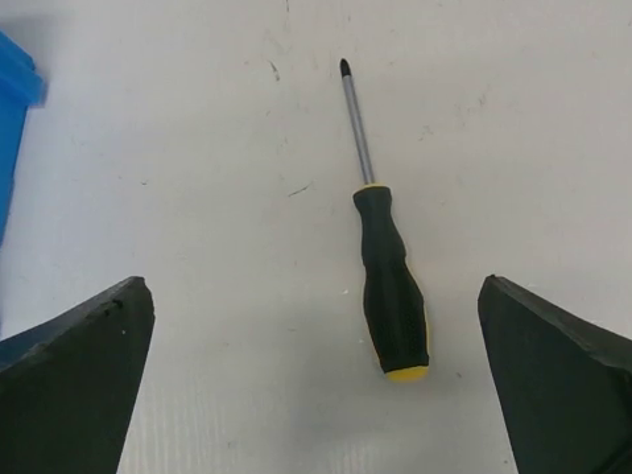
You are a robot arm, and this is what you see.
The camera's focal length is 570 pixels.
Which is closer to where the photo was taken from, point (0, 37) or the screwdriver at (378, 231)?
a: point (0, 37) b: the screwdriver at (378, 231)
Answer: b
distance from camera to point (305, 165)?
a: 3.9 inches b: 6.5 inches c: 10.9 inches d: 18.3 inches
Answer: c
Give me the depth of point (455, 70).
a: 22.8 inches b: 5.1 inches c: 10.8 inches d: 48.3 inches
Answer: c
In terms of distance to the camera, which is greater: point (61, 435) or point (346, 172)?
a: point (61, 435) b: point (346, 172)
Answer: b
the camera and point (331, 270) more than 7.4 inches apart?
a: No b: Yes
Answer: b
